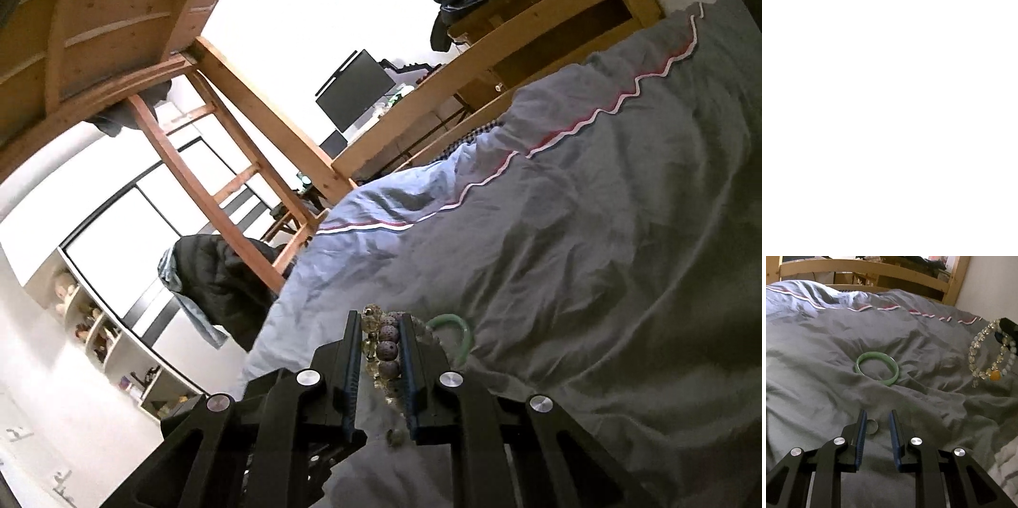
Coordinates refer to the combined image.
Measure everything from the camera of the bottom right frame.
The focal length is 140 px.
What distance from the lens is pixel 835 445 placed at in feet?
0.23

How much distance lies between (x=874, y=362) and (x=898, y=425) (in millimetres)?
170

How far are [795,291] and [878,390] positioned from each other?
1.335 feet

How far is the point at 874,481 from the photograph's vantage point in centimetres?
11.9

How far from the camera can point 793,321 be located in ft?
0.86

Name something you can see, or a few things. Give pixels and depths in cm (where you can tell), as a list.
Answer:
- duvet (811, 366): 17.3 cm
- bead bracelets (992, 357)
- ring (872, 426)
- bangle (877, 368)

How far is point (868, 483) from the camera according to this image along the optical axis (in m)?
0.12

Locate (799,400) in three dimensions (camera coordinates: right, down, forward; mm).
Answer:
(-115, 23, 148)

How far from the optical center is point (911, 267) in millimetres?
645

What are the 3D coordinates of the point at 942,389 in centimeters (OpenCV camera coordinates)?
(9.2, 1.4, 24.9)

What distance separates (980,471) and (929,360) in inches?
9.64

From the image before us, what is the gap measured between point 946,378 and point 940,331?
0.623 feet

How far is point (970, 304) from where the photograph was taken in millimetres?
734

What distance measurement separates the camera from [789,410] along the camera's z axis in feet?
0.44

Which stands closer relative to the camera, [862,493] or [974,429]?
[862,493]

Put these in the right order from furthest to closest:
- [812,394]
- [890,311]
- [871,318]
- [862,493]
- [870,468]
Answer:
[890,311], [871,318], [812,394], [870,468], [862,493]

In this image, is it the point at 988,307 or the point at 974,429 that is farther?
the point at 988,307

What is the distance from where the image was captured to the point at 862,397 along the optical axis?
18.0 cm
